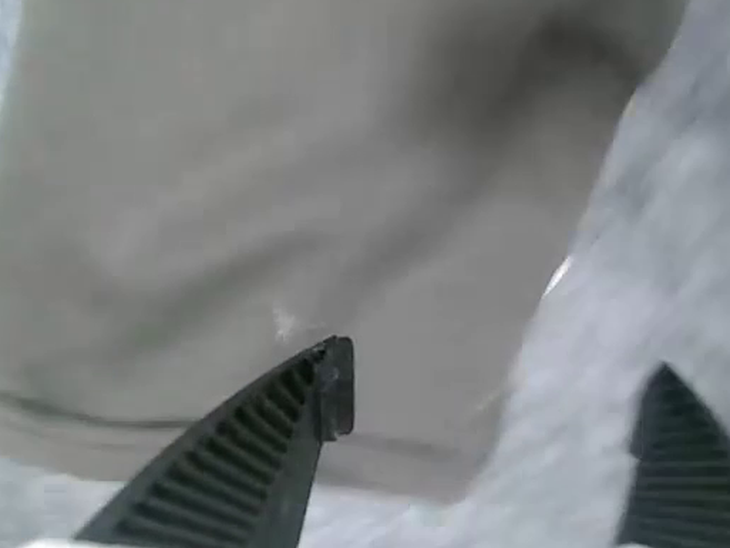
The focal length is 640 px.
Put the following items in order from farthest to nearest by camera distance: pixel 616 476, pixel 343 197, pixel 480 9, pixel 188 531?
pixel 616 476, pixel 343 197, pixel 480 9, pixel 188 531

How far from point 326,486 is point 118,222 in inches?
4.47

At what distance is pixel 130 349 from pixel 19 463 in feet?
0.220

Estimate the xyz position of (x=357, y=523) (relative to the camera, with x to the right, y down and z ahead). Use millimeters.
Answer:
(-2, 90, 236)

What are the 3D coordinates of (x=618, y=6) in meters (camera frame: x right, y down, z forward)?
(0.067, -0.071, 0.165)

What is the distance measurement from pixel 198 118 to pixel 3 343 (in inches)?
4.12

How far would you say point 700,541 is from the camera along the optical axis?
7.8 cm

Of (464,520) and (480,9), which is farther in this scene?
(464,520)

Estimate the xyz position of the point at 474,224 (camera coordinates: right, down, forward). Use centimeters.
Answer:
(3.3, -1.5, 19.0)

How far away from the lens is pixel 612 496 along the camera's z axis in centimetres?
22.1

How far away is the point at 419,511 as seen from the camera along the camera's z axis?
231 millimetres

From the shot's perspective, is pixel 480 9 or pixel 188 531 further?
pixel 480 9

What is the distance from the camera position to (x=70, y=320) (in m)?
0.216

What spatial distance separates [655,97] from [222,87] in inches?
4.76

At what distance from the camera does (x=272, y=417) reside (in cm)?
10.9

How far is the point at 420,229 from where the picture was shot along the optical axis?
0.193 metres

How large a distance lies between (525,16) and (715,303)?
10.4 cm

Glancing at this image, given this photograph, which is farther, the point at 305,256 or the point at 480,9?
the point at 305,256

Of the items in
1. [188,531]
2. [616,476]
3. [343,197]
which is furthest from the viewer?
[616,476]

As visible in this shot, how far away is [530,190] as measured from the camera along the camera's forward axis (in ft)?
0.606

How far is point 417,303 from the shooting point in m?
0.202

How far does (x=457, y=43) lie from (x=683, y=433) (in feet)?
0.386

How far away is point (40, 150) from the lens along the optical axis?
0.195 m
